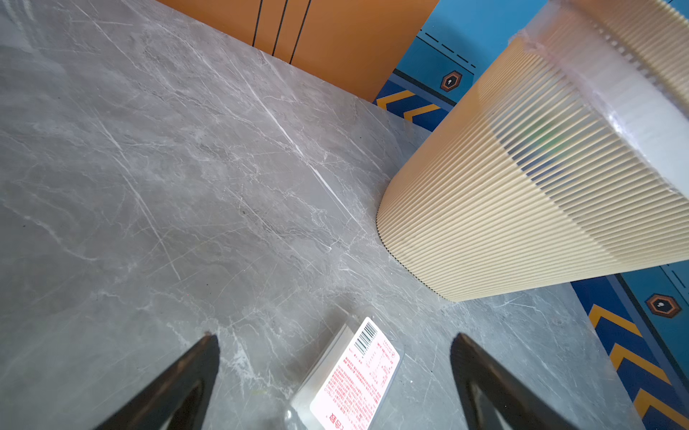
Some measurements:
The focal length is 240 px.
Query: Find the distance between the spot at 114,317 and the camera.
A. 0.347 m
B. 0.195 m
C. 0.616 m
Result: B.
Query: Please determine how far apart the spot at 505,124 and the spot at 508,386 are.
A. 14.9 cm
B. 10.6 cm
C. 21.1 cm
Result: C.
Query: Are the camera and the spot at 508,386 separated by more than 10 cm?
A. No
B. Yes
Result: A.
